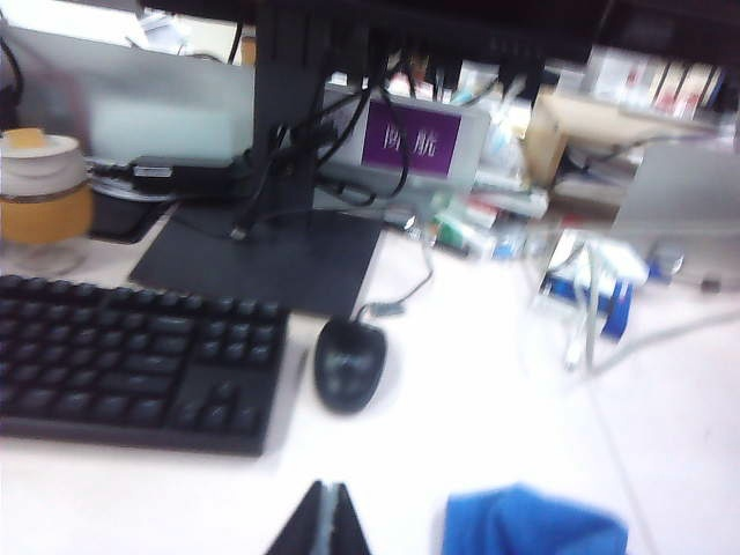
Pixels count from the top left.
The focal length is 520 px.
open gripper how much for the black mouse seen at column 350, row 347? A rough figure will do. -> Roughly 6 centimeters.
